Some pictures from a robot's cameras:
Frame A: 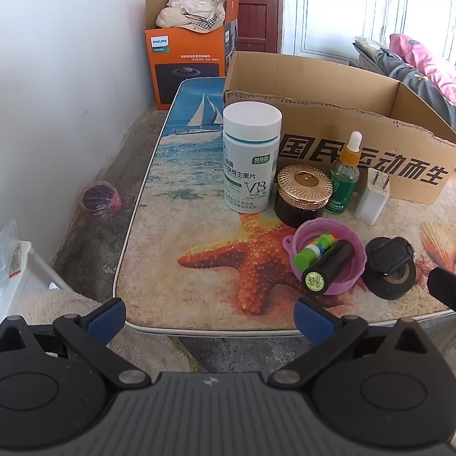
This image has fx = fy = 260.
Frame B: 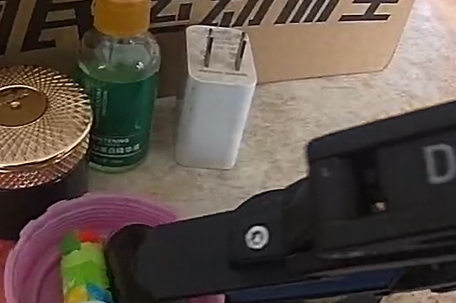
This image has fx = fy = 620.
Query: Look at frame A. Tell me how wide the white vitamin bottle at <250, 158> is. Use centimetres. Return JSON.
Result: {"estimate_cm": 4.9}
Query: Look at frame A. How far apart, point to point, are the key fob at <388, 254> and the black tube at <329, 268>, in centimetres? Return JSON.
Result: {"estimate_cm": 8.3}
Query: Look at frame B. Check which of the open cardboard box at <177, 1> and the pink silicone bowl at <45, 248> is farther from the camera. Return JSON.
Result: {"estimate": "open cardboard box"}
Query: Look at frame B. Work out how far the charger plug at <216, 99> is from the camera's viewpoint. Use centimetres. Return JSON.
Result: {"estimate_cm": 24.6}
